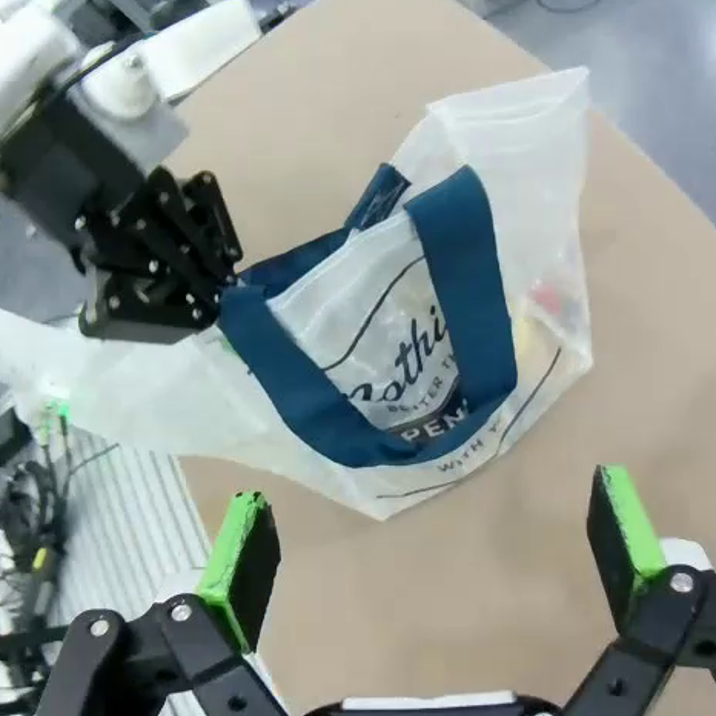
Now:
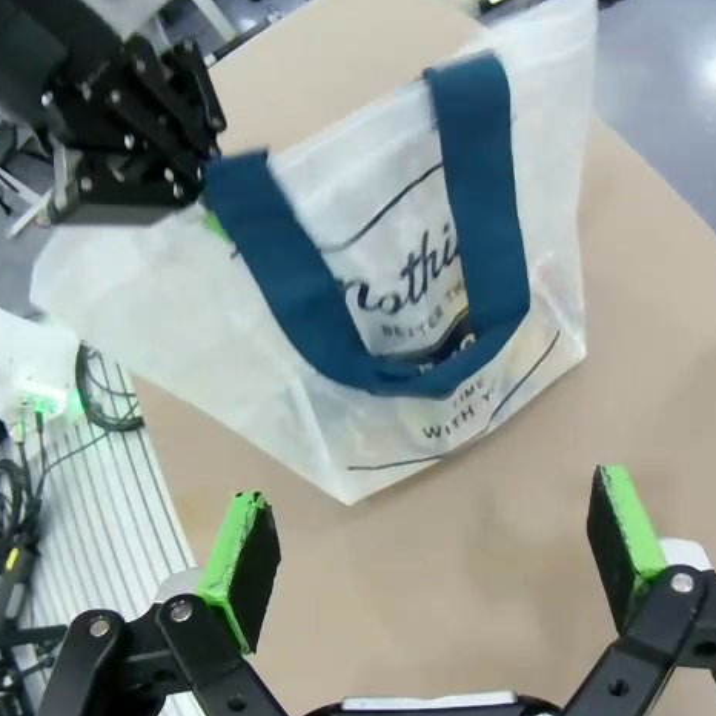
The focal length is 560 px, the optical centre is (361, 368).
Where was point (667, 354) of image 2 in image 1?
[670, 359]
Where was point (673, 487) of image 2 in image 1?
[675, 492]
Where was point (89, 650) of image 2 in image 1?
on the gripper
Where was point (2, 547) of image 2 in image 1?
[30, 547]
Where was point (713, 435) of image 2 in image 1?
[715, 440]
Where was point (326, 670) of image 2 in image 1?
[342, 666]
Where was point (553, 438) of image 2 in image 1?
[558, 443]
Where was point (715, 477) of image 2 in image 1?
out of view
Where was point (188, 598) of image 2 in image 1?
on the gripper
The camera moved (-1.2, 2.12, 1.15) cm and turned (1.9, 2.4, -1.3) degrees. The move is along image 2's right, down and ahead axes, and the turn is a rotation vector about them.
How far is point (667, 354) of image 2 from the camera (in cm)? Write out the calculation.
In image 1: (670, 359)
Lens distortion: too large to triangulate
Depth by eye ≈ 37.1 cm
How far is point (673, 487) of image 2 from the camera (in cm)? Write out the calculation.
In image 1: (675, 492)
Lens distortion: too large to triangulate
Depth by eye ≈ 34.2 cm
